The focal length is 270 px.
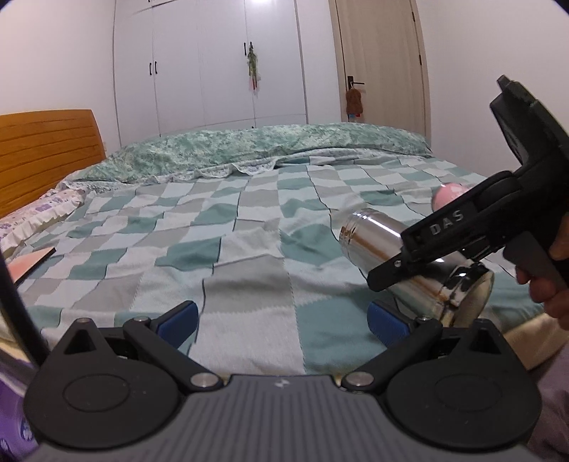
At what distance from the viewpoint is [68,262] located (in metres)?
0.41

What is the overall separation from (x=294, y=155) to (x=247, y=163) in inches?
7.47

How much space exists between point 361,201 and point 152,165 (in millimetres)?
946

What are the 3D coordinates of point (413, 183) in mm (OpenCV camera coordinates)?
(376, -156, 692)

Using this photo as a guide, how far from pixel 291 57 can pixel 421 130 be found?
4.574ft

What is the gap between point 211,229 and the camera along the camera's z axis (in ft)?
1.65

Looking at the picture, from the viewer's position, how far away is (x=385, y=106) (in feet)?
6.84

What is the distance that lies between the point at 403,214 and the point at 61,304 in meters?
0.62

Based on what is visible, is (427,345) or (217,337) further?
(217,337)

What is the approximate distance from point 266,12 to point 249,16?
0.509ft

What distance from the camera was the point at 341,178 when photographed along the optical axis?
0.82 meters

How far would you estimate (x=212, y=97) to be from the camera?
1.98 meters

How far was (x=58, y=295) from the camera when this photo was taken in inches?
11.77

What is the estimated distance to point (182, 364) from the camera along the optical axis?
66 millimetres

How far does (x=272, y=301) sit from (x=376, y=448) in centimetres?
24.4

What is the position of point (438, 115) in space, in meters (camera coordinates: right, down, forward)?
(1.494, -1.170, 2.037)

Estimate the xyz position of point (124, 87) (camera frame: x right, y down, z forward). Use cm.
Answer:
(-146.9, -137.9, 184.4)

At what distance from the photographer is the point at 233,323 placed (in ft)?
0.83

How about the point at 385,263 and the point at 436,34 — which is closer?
the point at 385,263

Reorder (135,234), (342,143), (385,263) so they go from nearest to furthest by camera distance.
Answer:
(385,263) → (135,234) → (342,143)

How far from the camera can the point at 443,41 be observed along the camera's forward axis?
5.184 ft

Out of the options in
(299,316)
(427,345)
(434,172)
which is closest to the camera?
(427,345)

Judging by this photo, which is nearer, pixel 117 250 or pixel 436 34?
pixel 117 250
